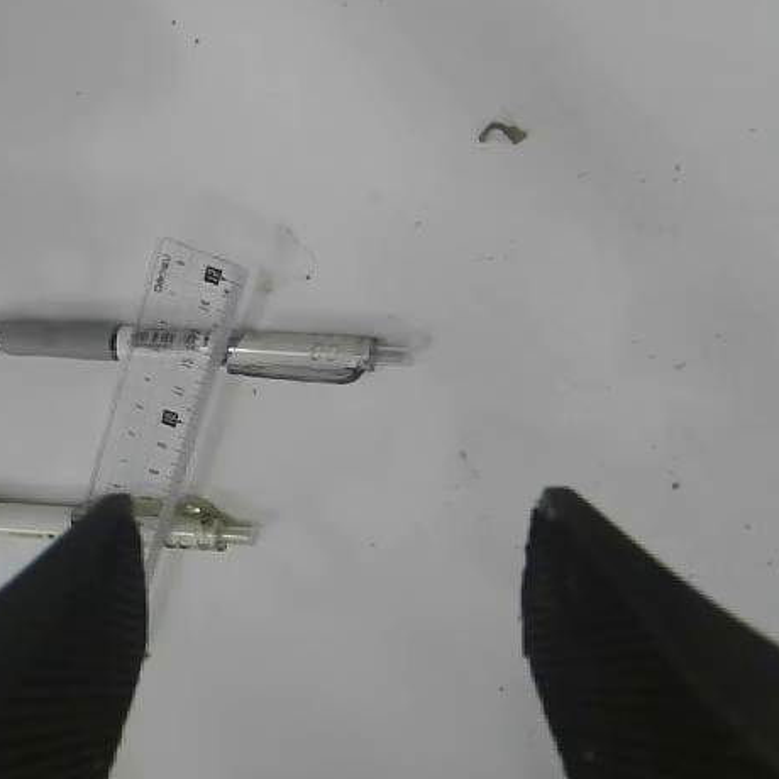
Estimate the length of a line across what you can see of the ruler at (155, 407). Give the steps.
Actual span ≈ 3.0 cm
Opposite edges: (115, 395), (201, 421)
Span in pixels = √((201 - 115)² + (421 - 395)²) = 90 px
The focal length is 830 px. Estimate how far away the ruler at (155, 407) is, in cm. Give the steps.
Distance from the camera = focal length × actual span / span in pixels = 830 × 3.0 / 90 = 27.7 cm
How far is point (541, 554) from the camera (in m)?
0.111
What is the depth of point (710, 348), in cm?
24.7
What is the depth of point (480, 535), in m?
0.273
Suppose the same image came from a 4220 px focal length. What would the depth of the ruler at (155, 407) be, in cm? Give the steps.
Distance from the camera = focal length × actual span / span in pixels = 4220 × 3.0 / 90 = 140.7 cm
